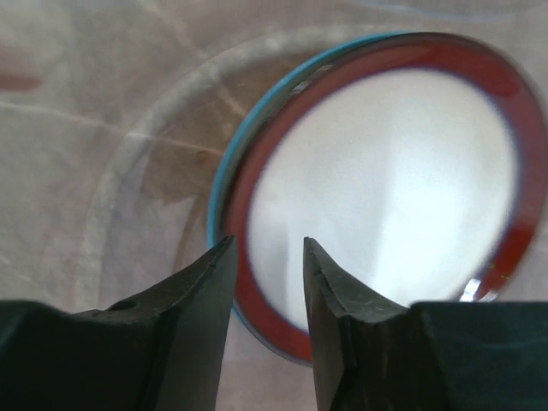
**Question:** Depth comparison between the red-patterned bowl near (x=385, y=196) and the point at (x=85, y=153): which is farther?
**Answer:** the red-patterned bowl near (x=385, y=196)

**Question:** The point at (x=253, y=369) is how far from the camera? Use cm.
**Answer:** 24.7 cm

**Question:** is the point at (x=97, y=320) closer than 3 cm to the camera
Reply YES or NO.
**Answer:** NO

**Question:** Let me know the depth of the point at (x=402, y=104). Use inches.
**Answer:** 6.8 in

